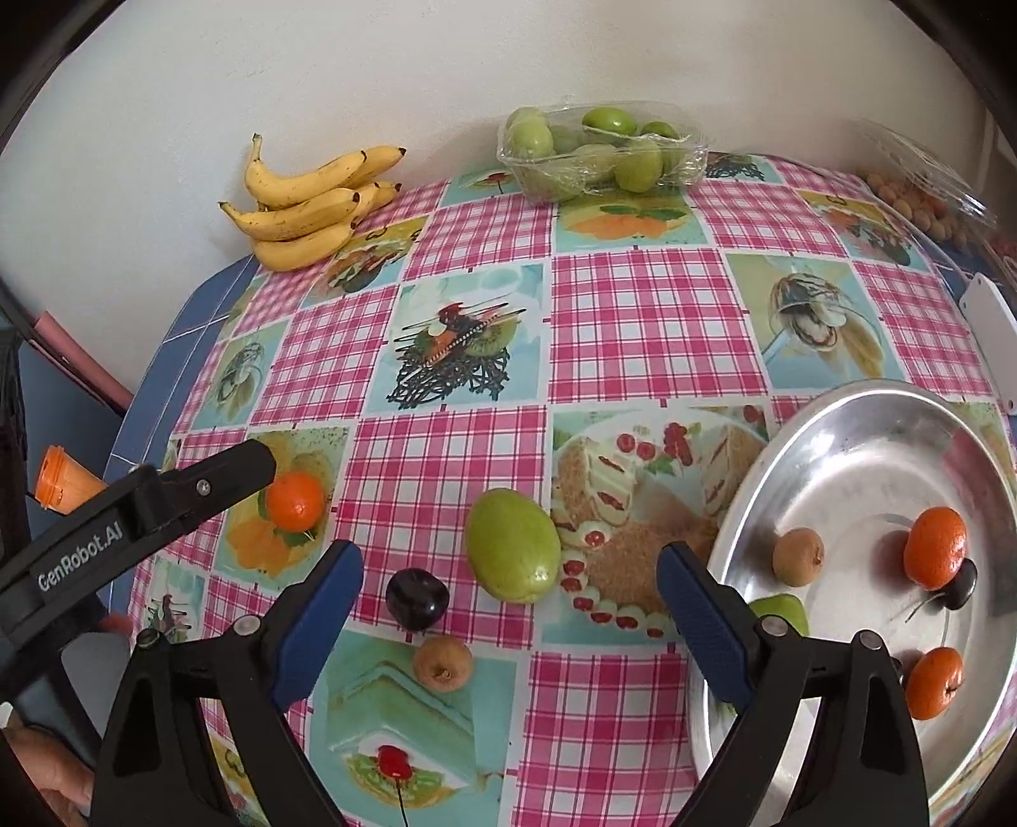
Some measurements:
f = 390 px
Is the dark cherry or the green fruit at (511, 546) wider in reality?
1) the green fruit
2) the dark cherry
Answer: 1) the green fruit
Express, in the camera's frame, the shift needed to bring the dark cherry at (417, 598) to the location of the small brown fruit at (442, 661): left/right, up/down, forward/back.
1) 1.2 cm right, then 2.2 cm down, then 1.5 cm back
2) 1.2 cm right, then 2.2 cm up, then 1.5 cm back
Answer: 1) 1.2 cm right, then 2.2 cm down, then 1.5 cm back
